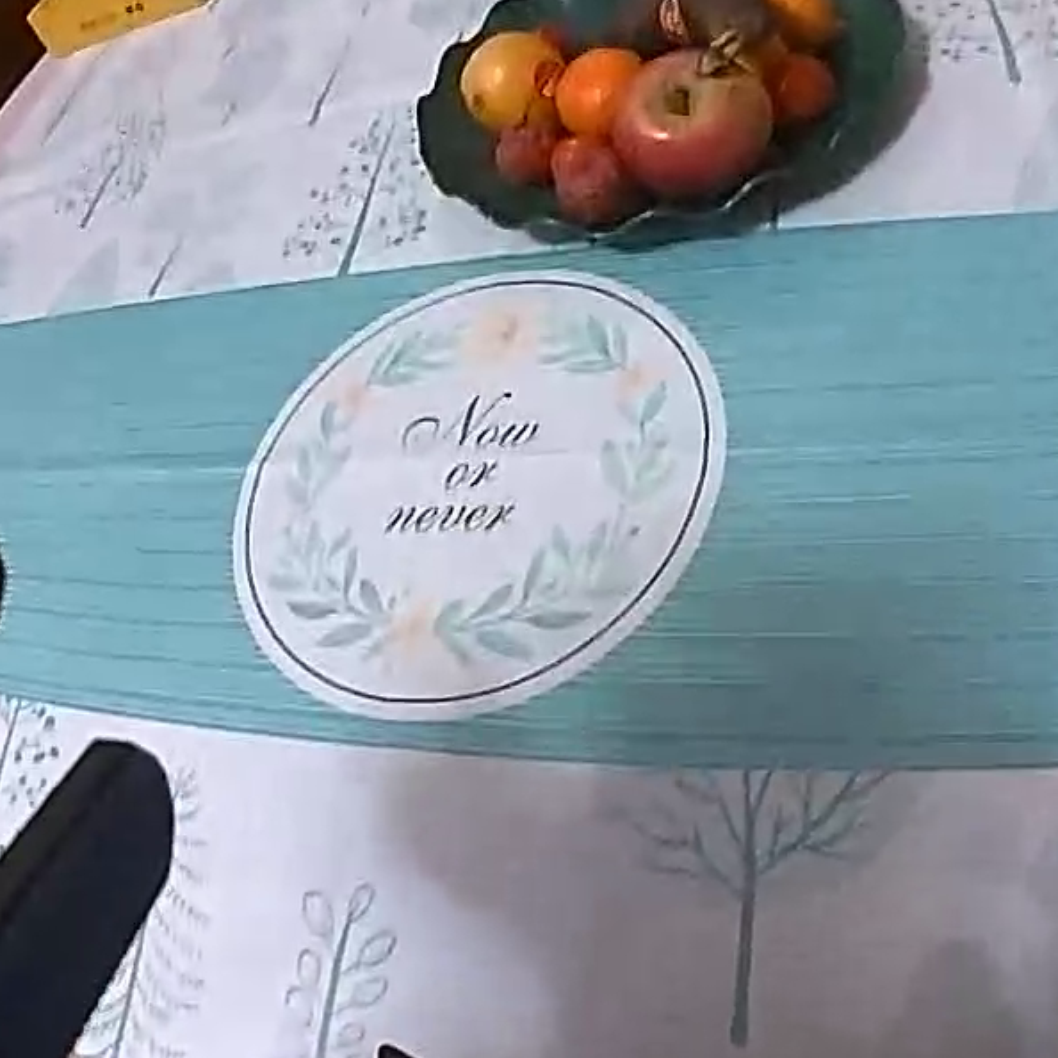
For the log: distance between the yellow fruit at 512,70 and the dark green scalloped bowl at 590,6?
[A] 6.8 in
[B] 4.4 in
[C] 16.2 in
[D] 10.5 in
[B]

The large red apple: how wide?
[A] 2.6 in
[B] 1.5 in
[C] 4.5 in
[A]

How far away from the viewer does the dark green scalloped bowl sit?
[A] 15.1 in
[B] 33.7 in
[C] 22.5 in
[C]

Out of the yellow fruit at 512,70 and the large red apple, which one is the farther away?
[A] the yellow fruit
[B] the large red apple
[A]

